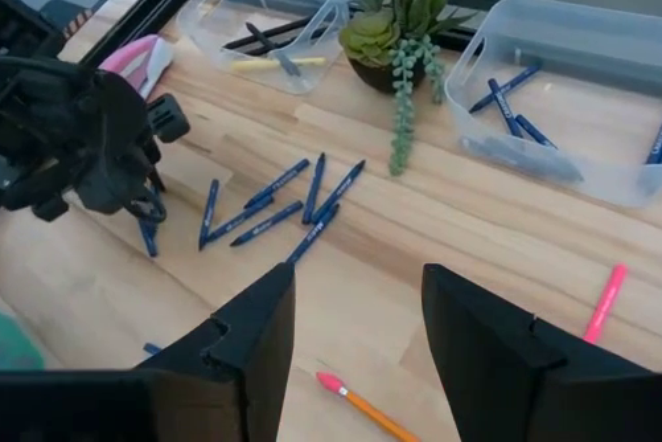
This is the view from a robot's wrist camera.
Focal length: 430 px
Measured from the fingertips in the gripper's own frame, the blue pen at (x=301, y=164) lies 3.5 centimetres to the left, 7.0 centimetres down and 37.0 centimetres forward.
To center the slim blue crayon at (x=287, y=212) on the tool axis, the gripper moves 4.9 centimetres to the left and 11.1 centimetres down.
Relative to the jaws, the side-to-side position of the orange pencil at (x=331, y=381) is 0.4 centimetres to the left.
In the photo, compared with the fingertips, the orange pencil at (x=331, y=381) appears lower.
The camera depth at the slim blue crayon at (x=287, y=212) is 45.6 centimetres.
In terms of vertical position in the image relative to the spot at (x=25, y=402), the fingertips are further up.
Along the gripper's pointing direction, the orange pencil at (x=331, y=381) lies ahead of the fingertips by 19.1 centimetres.
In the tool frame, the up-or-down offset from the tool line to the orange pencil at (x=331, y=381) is 20.9 centimetres down.
